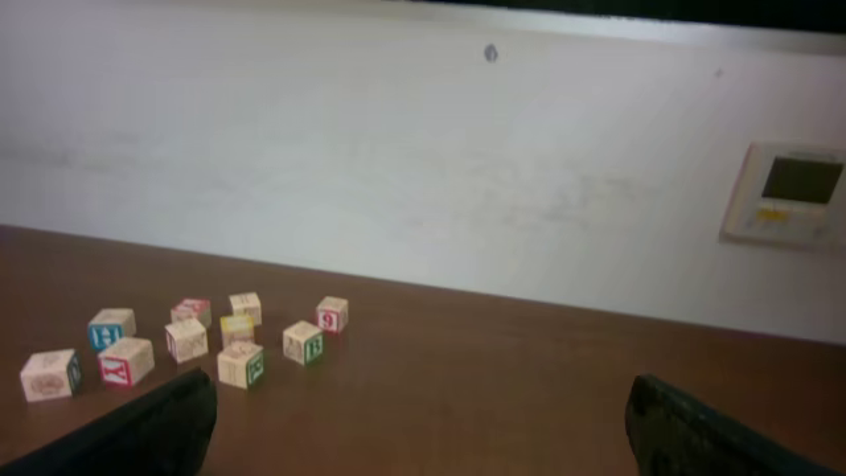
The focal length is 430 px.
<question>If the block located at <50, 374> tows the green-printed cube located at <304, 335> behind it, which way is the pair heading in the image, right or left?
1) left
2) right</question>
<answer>1</answer>
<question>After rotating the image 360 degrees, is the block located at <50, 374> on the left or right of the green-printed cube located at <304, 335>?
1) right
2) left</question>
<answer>2</answer>
